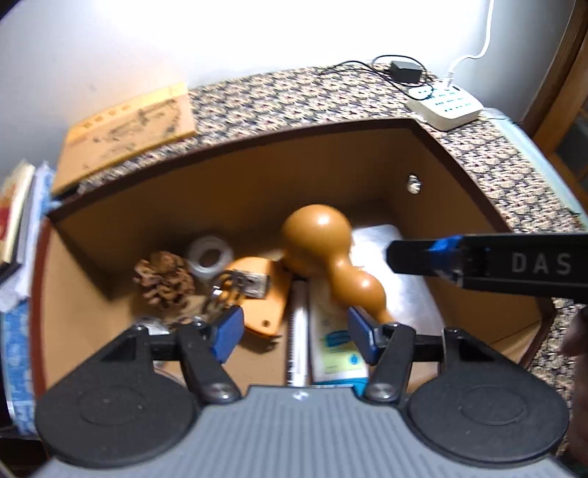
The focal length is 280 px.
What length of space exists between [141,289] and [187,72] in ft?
1.361

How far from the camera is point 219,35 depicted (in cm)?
36.1

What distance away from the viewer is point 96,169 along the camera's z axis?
294 mm

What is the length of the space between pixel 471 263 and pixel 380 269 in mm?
147

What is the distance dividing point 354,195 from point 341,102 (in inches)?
9.23

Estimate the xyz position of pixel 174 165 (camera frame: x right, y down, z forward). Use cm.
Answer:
(-8.8, -5.4, 16.6)

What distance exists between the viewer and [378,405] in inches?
2.23

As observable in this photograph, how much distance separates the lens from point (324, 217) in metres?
0.201

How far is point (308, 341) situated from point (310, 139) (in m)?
0.153

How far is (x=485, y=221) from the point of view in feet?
0.558

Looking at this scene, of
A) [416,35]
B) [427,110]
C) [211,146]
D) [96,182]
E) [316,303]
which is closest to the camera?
[211,146]

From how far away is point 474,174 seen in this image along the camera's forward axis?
342mm

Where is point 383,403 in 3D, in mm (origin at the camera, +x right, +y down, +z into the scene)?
(19, 39, 57)

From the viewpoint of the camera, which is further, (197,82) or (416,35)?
(416,35)

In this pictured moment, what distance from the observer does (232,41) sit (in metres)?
0.381

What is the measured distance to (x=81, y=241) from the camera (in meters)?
0.167

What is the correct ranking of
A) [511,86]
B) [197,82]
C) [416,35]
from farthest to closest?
[511,86], [416,35], [197,82]

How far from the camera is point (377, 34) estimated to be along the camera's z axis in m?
0.460

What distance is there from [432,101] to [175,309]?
18.66 inches

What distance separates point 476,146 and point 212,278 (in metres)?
0.451

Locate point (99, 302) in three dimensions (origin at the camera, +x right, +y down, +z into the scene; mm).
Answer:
(-183, 52, 191)

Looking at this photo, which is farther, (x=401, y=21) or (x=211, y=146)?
(x=401, y=21)

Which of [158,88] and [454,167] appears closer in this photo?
[454,167]
